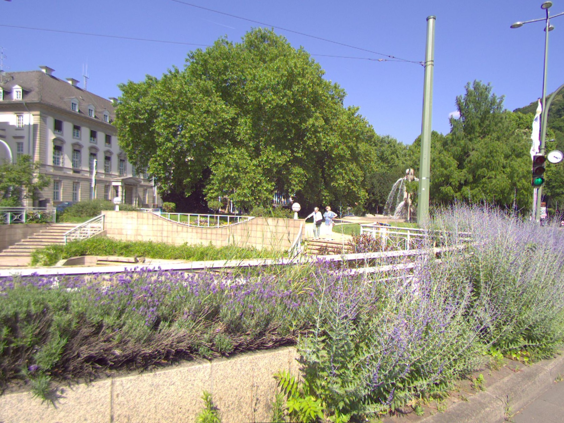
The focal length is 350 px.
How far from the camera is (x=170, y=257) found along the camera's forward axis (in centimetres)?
1711

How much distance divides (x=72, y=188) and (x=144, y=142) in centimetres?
2495

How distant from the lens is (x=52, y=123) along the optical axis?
4890 cm

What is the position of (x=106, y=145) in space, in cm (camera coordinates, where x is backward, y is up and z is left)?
(-5943, 1070, 2970)

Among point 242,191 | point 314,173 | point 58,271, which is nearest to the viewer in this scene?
point 58,271

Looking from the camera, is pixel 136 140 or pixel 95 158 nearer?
pixel 136 140

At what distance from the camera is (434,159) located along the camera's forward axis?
1500 inches

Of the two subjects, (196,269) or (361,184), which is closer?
(196,269)

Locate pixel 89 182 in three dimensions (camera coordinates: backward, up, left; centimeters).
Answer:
(-5617, 454, 3096)

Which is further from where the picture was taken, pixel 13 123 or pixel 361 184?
pixel 361 184

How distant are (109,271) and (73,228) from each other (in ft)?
11.7

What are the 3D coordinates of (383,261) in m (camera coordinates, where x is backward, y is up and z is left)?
(-3.28, -0.45, -0.96)

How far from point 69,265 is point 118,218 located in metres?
4.26

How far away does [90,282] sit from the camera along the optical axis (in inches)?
695

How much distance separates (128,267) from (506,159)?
4034 centimetres

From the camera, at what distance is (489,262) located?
3.87 meters

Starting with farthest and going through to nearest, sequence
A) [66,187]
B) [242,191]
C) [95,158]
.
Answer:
[95,158] → [66,187] → [242,191]

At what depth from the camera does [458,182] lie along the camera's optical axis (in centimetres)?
4538

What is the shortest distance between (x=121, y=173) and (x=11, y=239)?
4718 cm

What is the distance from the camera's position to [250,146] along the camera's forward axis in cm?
3528

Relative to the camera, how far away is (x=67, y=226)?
20.6 metres

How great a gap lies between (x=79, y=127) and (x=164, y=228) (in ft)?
142

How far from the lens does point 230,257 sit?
54.2 feet
